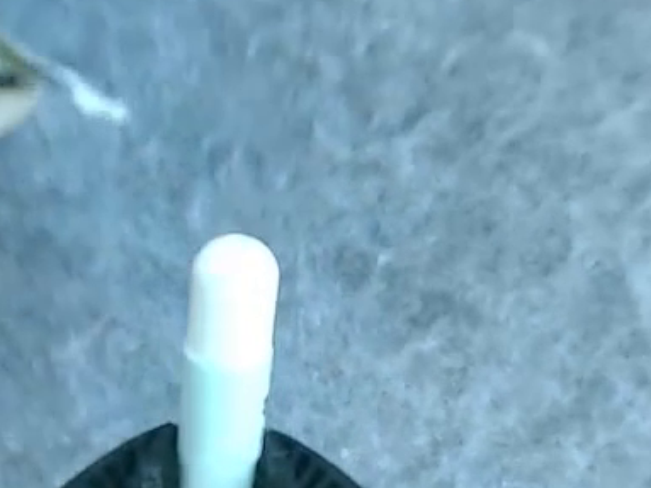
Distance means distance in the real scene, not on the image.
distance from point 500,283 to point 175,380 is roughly 7.8 cm
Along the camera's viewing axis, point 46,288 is 17.3 cm out.
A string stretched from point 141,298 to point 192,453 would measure 7.2 cm.
